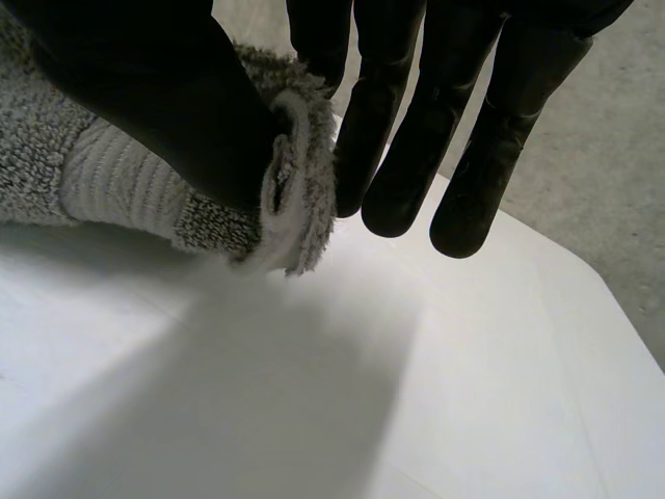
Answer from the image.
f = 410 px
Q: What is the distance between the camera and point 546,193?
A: ~23.8 inches.
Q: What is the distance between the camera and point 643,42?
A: ~19.9 inches.
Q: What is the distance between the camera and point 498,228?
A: ~20.4 inches.
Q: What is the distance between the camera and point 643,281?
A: ~23.7 inches.
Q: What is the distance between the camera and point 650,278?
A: ~23.5 inches.
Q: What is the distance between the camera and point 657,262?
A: ~23.1 inches.
